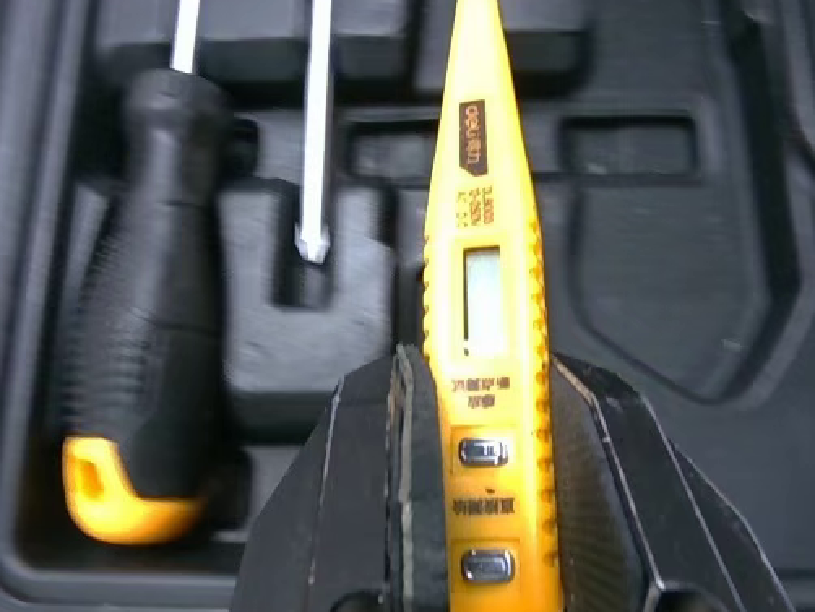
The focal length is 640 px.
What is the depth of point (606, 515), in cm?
6.4
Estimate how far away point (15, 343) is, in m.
0.119
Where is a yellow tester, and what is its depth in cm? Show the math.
Pixel: (481, 237)
Edges: (423, 304), (546, 297)
Apparent size = √((546 - 423)² + (304 - 297)²) = 123 px
Real size ≈ 1.8 cm
Distance from the camera = focal length · real size / apparent size = 640 · 1.8 / 123 = 9.4 cm
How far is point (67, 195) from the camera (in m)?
0.126
